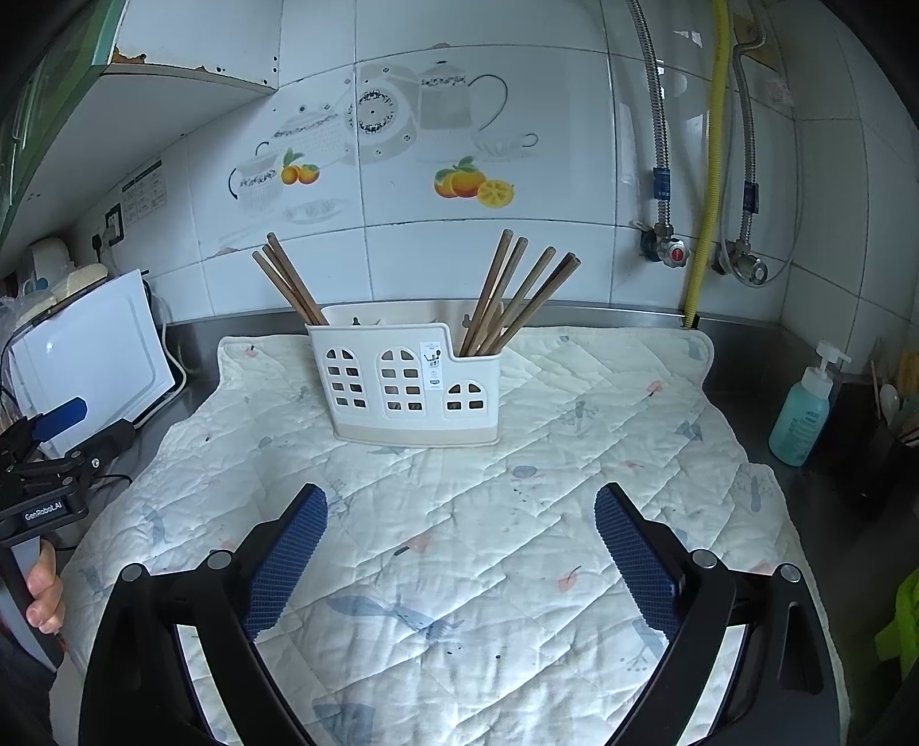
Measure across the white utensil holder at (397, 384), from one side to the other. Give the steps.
Actual span ≈ 15.8 cm
Opposite edges: (402, 301), (407, 446)
Span in the image = √((407 - 402)² + (446 - 301)²) = 145 px
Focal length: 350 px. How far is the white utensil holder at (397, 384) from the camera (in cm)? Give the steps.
Depth = focal length × actual span / span in the image = 350 × 15.8 / 145 = 38.1 cm
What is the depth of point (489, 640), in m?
0.197
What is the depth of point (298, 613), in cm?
21.2
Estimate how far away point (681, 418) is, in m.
0.392
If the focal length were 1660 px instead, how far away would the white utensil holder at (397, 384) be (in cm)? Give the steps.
Depth = focal length × actual span / span in the image = 1660 × 15.8 / 145 = 180.9 cm
